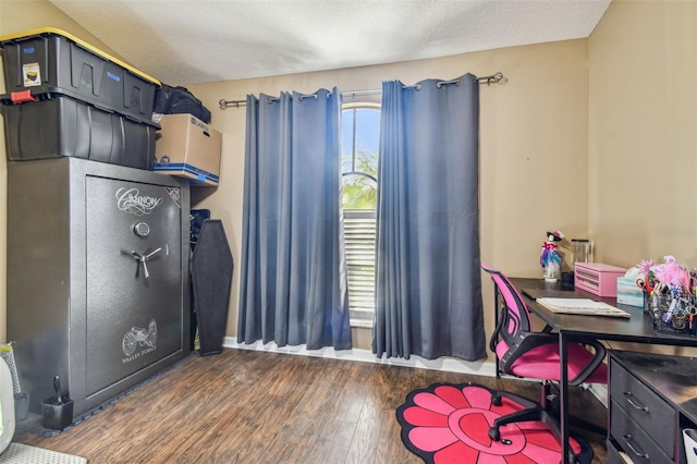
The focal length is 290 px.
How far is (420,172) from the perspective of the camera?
2.28 metres

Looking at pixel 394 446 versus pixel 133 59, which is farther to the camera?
pixel 133 59

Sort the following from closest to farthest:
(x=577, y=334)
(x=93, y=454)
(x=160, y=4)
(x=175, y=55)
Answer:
(x=577, y=334)
(x=93, y=454)
(x=160, y=4)
(x=175, y=55)

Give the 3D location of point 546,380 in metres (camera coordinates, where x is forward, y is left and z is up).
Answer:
(1.54, -1.05, -0.79)

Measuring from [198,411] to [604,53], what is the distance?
346cm

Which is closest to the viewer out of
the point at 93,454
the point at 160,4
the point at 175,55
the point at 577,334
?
the point at 577,334

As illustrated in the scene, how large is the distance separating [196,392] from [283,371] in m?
0.61

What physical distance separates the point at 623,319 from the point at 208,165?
2.93 m

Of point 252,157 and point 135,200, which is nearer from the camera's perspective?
point 135,200

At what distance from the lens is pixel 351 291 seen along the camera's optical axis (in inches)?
104

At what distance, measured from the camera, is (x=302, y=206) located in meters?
2.48

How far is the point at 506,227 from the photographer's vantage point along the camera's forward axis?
2.26m

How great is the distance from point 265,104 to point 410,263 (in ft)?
6.16

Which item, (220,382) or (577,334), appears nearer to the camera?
(577,334)

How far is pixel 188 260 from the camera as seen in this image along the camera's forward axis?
2.50 metres

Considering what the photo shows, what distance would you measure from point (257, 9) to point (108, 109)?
3.77 feet

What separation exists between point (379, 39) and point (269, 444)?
2.70 meters

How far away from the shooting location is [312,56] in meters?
2.38

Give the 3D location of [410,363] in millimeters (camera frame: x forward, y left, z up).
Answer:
(2365, -502, -1070)

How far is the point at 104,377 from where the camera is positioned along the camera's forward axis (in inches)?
71.7

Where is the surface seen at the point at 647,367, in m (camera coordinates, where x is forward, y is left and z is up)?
(1.00, -1.03, -0.47)

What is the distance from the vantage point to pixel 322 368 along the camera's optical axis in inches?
92.3

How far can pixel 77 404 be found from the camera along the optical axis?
167cm
